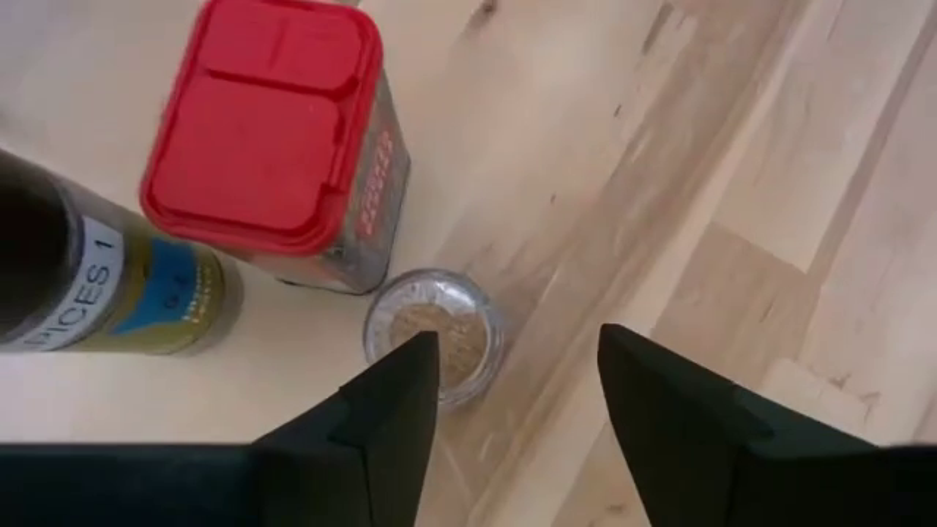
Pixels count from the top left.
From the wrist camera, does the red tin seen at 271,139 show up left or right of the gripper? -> left
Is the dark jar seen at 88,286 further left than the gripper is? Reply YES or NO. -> YES
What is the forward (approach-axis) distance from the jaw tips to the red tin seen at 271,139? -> approximately 1.6cm
